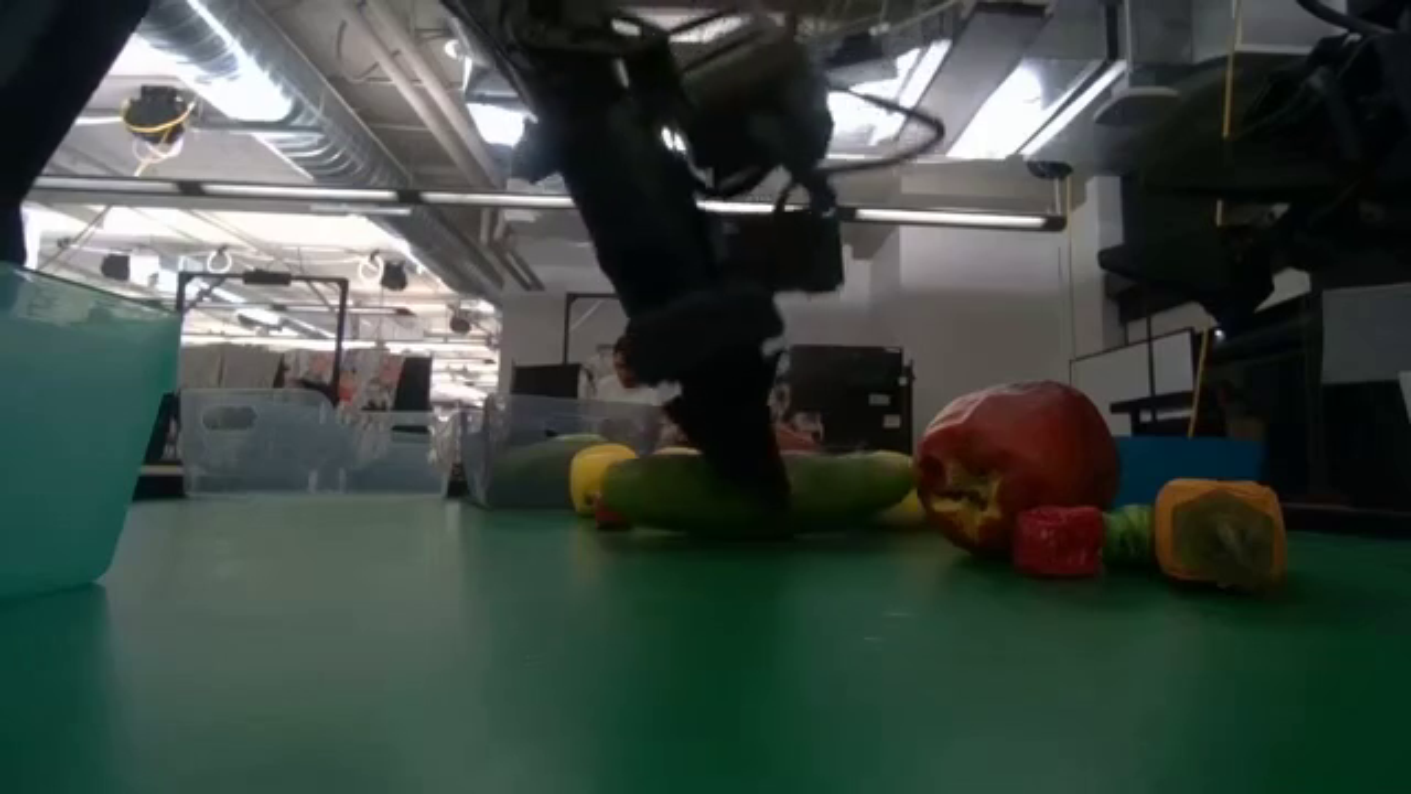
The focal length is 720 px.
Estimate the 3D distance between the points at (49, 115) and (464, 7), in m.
0.24
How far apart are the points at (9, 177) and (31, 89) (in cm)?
4.9
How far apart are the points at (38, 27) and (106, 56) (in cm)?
3.3
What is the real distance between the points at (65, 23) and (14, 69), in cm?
3.4
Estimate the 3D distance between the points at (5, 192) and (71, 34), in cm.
9.2
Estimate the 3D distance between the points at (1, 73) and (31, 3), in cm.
4.0
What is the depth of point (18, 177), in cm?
38.8
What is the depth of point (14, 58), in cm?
36.3
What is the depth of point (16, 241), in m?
0.40
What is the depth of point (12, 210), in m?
0.39
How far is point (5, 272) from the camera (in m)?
0.39
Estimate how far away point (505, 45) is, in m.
0.34
